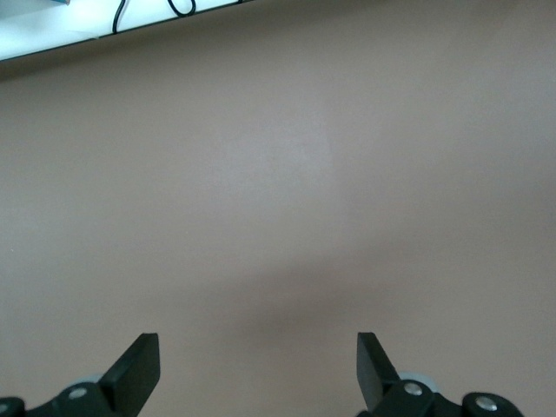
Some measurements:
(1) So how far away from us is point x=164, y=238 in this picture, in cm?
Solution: 57.9
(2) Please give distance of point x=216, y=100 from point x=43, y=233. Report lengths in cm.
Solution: 38.2
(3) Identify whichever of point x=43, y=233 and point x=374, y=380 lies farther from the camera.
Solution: point x=43, y=233
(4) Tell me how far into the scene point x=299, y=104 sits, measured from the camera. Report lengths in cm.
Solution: 56.5
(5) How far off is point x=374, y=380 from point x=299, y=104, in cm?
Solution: 50.5
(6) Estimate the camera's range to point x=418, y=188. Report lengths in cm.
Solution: 56.8
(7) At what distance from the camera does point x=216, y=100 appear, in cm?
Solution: 56.7
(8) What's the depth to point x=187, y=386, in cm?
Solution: 58.9
